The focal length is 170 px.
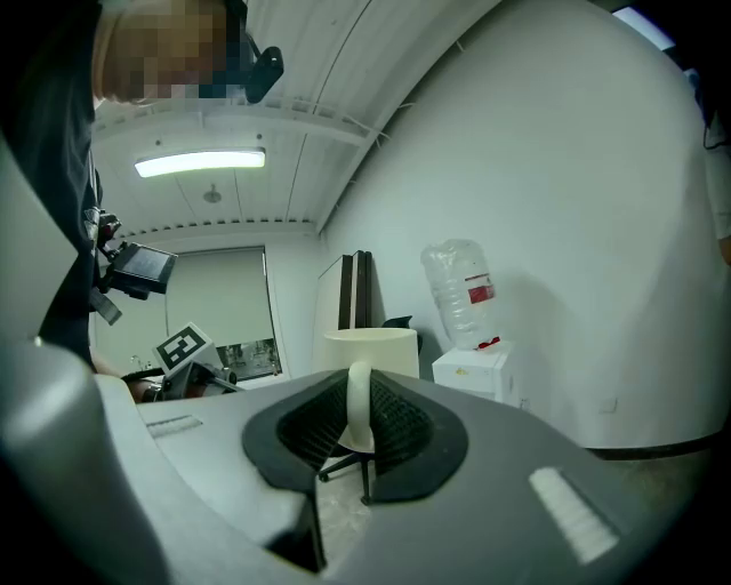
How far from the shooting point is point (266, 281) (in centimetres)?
244.5

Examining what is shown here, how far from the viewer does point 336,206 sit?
241.6 cm

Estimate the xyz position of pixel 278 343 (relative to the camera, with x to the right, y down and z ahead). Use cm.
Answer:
(-121.4, 80.1, 227.6)

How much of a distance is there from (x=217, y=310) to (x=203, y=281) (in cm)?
49.2

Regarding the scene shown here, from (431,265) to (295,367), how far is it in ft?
7.809

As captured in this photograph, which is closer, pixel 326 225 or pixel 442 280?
pixel 442 280

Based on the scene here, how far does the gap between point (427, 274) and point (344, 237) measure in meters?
1.724

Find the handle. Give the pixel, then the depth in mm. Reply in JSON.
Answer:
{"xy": [358, 402], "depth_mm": 98}

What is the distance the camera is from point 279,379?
2.200 m

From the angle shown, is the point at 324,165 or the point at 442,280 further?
the point at 324,165

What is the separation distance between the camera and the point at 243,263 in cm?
239.1

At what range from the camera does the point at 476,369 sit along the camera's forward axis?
0.505m

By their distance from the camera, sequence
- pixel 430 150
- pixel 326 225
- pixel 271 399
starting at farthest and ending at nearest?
pixel 326 225
pixel 430 150
pixel 271 399

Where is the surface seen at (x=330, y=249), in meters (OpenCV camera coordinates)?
(-0.512, -0.608, 2.698)

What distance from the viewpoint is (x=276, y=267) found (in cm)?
250.0

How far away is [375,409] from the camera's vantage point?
0.094 metres

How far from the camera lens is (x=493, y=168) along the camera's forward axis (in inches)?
27.57

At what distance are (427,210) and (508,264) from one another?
0.657 m
